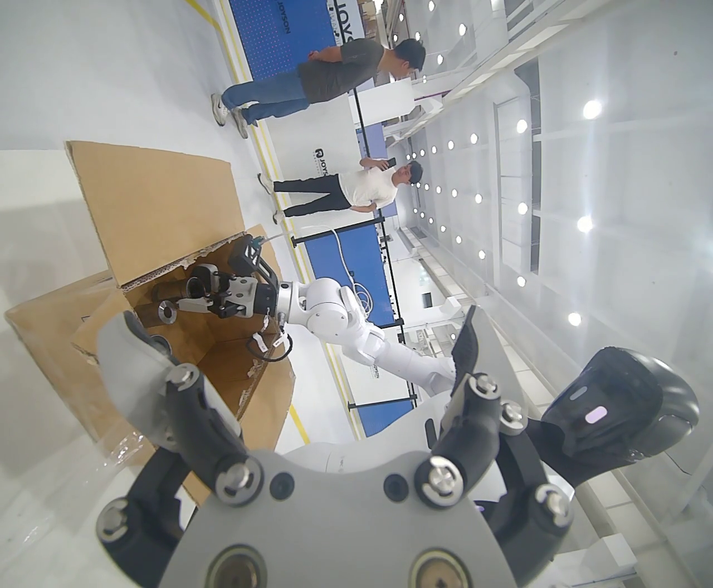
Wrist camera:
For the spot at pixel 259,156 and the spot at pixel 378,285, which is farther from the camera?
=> spot at pixel 378,285
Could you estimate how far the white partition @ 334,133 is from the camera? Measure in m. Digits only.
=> 2.69
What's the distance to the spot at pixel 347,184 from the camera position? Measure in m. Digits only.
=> 2.54
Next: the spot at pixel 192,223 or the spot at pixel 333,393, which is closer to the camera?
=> spot at pixel 192,223
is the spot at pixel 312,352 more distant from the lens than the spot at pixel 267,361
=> Yes.
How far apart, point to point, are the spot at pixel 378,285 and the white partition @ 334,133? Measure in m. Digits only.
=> 1.77
